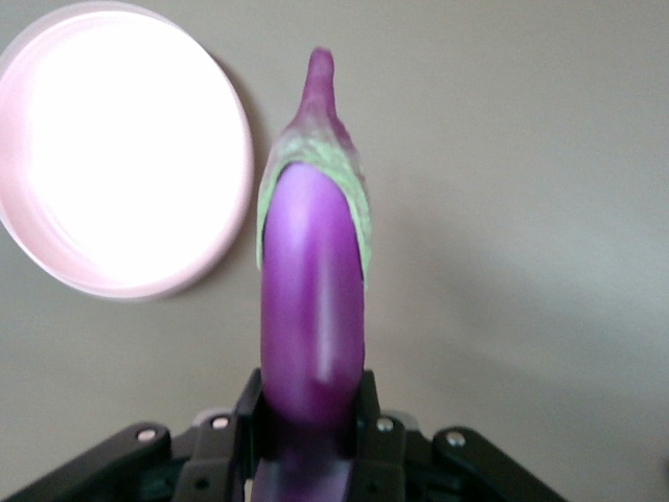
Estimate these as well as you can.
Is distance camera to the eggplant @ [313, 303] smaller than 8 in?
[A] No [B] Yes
B

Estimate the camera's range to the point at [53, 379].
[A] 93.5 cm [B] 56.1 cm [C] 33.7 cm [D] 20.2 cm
C

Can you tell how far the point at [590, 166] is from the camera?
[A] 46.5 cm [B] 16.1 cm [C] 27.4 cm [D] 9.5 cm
C

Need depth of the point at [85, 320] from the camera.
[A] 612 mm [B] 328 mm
B

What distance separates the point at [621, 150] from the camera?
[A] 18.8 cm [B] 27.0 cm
B

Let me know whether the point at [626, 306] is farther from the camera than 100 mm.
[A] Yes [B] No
A

